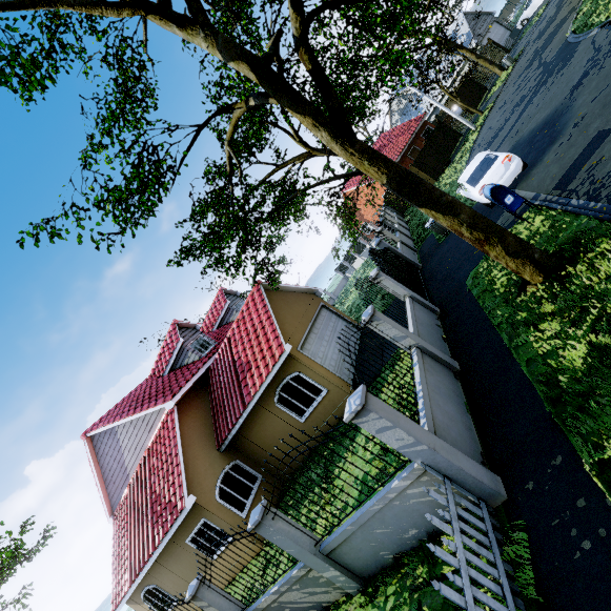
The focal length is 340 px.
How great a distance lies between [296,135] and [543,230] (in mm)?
14031

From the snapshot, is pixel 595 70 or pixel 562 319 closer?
pixel 562 319

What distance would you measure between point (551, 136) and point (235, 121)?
34.2ft

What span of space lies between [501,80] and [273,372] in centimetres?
3144

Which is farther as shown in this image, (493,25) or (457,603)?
(493,25)

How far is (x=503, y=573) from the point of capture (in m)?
3.97

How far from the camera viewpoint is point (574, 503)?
392cm

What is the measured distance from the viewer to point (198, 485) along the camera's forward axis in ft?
43.6

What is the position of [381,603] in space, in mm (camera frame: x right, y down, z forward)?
(1235, 4875, 5613)

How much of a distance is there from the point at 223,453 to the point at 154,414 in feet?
12.8

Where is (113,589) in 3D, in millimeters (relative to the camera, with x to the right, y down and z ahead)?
(-9751, 14338, 17088)

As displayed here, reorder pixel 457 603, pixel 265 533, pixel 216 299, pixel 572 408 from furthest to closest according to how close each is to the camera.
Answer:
pixel 216 299 → pixel 265 533 → pixel 572 408 → pixel 457 603

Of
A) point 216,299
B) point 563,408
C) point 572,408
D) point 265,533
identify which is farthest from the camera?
point 216,299

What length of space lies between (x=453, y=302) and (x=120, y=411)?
16.3m

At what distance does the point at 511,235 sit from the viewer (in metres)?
6.65

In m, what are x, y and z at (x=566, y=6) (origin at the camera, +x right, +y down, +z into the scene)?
(17.02, -19.55, 21.97)

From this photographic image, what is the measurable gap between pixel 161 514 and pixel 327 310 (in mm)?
11495

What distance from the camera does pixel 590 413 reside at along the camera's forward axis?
427 cm

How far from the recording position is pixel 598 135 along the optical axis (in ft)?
27.9

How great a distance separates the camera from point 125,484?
18377mm

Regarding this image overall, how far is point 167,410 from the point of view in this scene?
15.3m

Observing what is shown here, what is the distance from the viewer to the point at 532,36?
90.8ft

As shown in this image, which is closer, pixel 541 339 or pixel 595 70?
pixel 541 339
